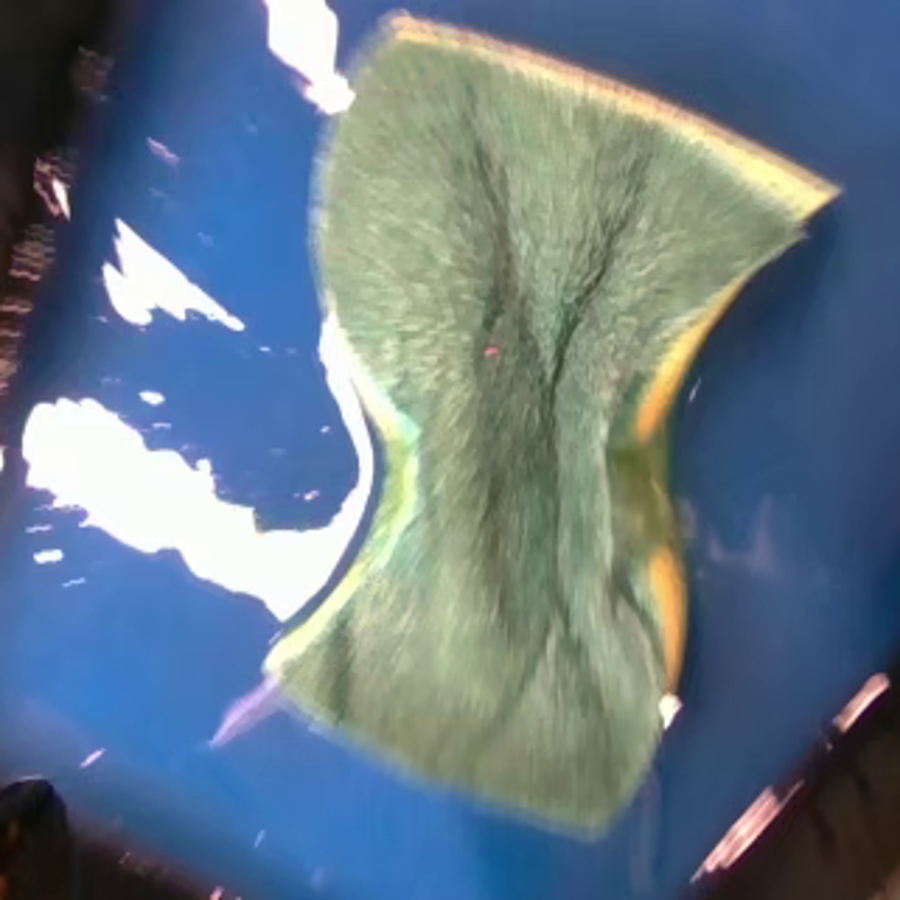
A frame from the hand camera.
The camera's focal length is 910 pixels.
(1) How far is the sponge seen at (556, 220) laterally from where the fingertips are, in centimeters? Reply in plain English.
Solution: The lateral offset of the sponge from the gripper fingertips is 0.5 cm to the right.
(2) How far forward, along the gripper's axis, is the sponge from the tips of the jaws, in centimeters? Reply in plain English.
Solution: Along the tool axis, the sponge sits beyond the tool tip by 5.9 cm.
